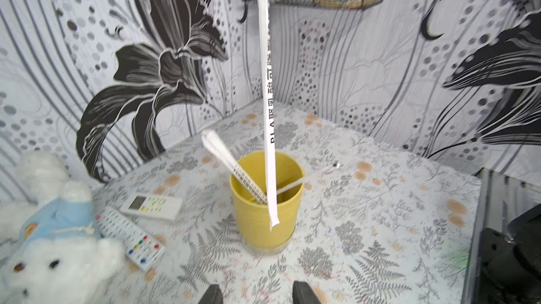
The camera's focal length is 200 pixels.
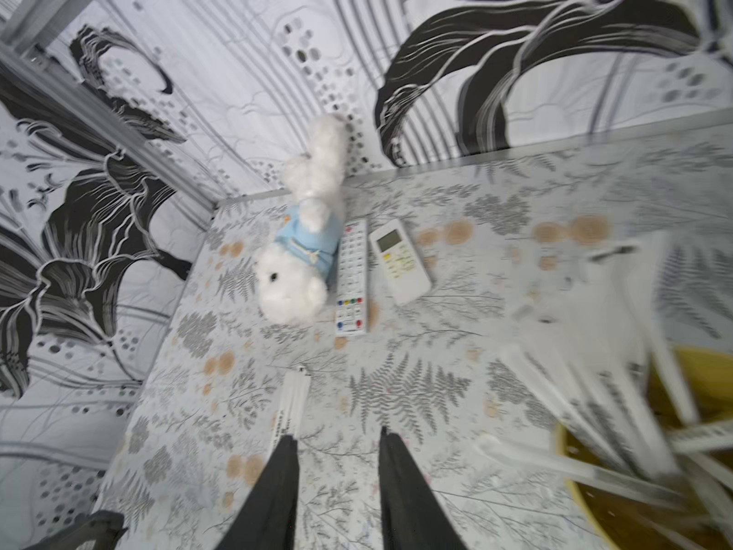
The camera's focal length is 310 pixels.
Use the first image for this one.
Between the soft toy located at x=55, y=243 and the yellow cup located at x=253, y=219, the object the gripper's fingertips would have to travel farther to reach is the soft toy.
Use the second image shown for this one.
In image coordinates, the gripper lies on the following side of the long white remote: left.
